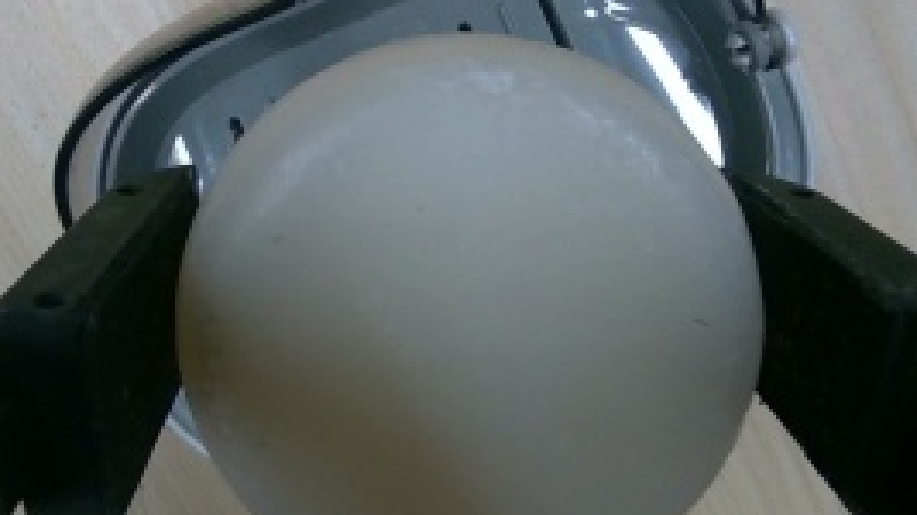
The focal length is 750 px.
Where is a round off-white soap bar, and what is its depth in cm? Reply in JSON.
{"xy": [468, 286], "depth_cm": 7.7}
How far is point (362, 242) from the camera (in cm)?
7.6
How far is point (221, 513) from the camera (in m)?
0.197
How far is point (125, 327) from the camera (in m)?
0.074
